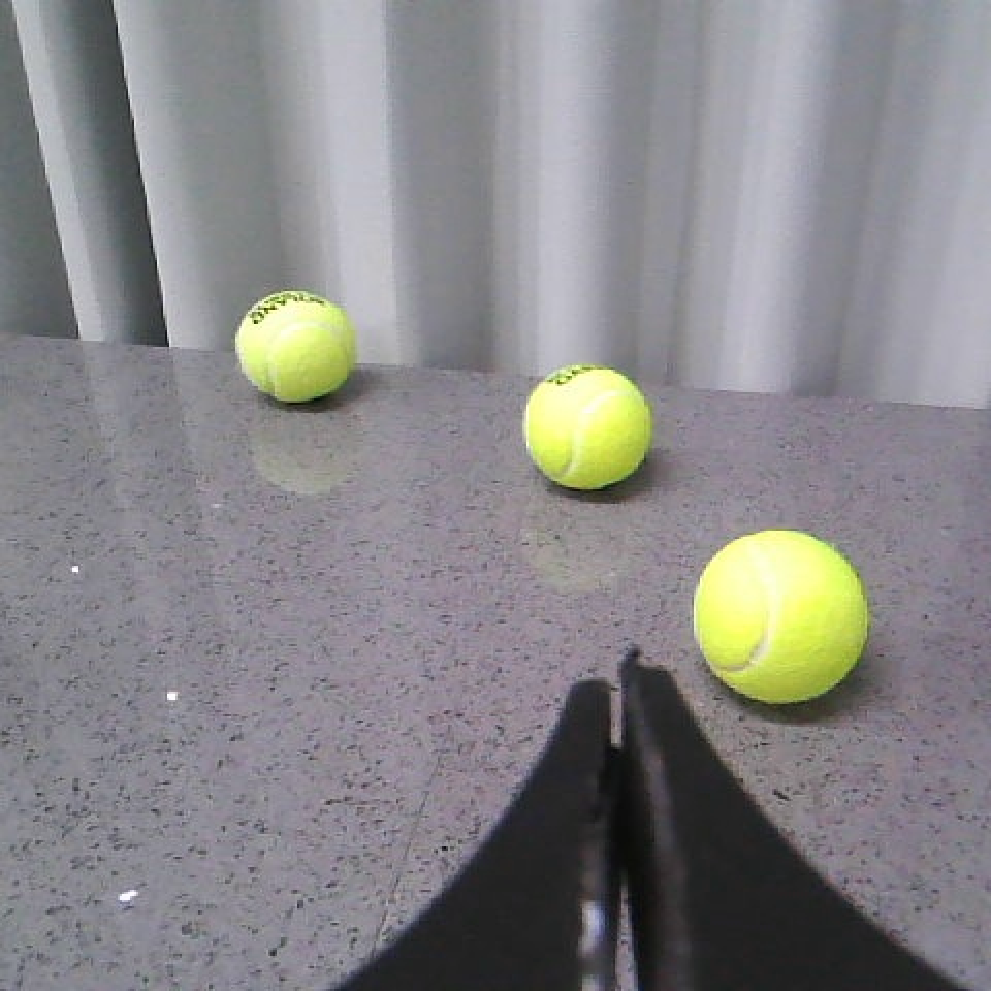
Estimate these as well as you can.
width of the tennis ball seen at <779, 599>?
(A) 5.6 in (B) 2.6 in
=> B
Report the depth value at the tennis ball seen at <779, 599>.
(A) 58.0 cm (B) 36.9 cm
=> B
